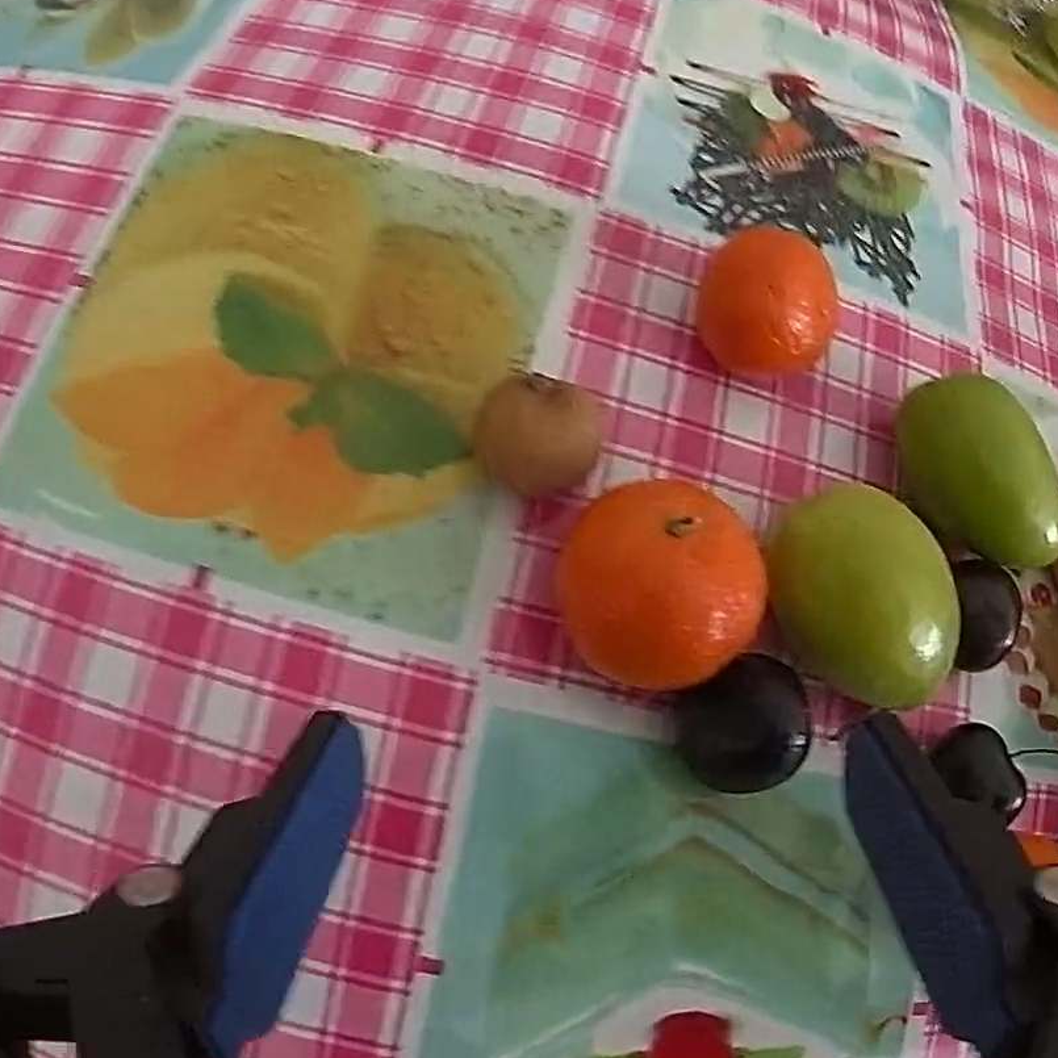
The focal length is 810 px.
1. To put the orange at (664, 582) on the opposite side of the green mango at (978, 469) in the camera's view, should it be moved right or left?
Right
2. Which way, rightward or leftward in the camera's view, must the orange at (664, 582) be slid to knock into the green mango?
Rightward
